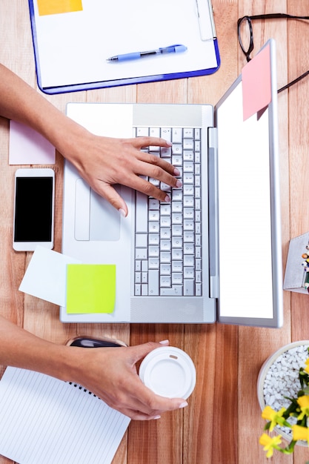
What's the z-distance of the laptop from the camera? 37.9 inches.
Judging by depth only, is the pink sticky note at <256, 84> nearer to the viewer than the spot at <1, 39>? Yes.
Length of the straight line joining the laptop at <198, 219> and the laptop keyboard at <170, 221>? 1.7 inches.
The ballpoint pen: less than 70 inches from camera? Yes.
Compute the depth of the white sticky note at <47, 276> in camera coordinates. 38.6 inches.
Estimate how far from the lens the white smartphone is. 39.6 inches.
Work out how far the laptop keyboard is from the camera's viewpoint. 37.8 inches.
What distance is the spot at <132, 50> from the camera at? 40.6 inches.
